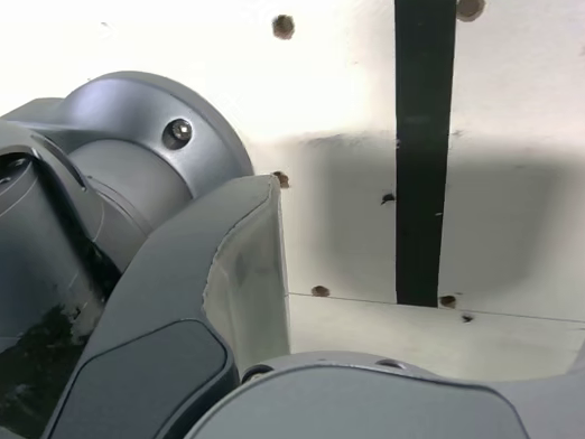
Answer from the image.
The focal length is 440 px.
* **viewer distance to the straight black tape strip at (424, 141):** 176 mm
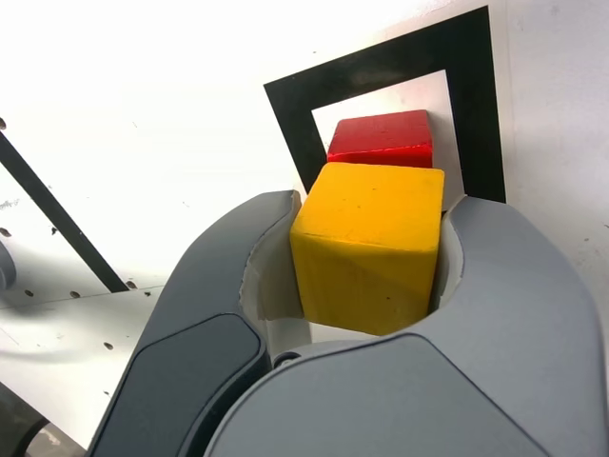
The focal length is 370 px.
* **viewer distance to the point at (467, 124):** 167 mm
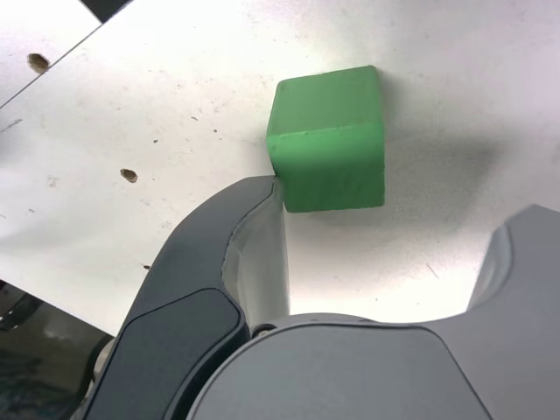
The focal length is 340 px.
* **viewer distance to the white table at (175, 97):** 153 mm
